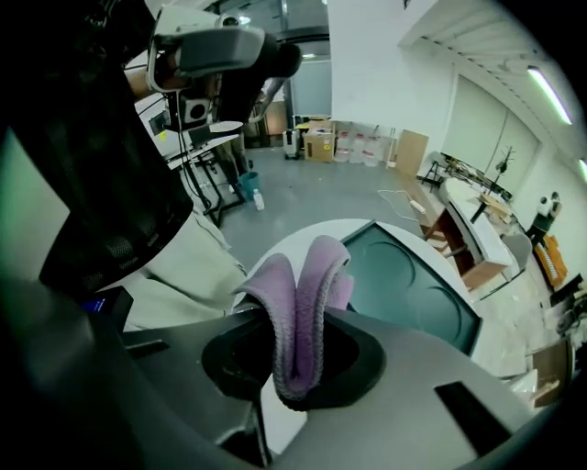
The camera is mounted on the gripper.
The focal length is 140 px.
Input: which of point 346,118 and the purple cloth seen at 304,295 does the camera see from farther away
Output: point 346,118
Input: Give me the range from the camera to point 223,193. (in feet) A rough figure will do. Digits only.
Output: 6
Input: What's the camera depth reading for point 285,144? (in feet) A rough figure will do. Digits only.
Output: 7
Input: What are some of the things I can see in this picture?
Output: There is a purple cloth in a gripper, a dark green tray on a white table, a person partly in view, a cardboard box, a white bottle on the floor and some desks.
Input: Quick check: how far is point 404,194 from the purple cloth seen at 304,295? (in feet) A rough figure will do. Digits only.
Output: 7
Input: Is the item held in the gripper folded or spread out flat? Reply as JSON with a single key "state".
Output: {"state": "folded"}
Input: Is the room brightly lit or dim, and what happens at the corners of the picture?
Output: The room is brightly lit, while the corners of the picture fade to black.
